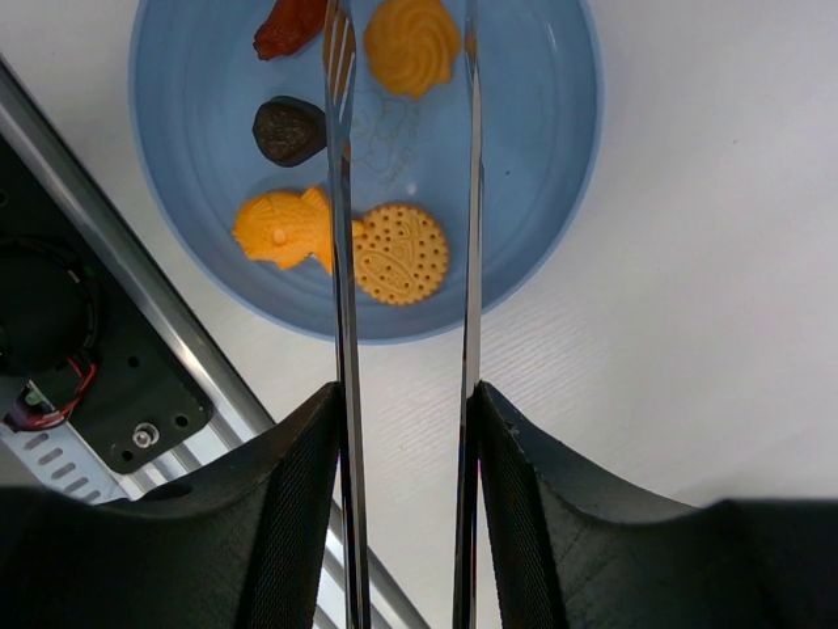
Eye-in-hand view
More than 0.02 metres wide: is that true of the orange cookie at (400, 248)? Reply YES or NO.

YES

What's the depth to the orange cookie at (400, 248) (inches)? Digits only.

9.4

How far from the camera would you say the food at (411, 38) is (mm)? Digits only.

214

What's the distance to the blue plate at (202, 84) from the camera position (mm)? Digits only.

226

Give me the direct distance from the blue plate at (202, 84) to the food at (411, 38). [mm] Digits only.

95

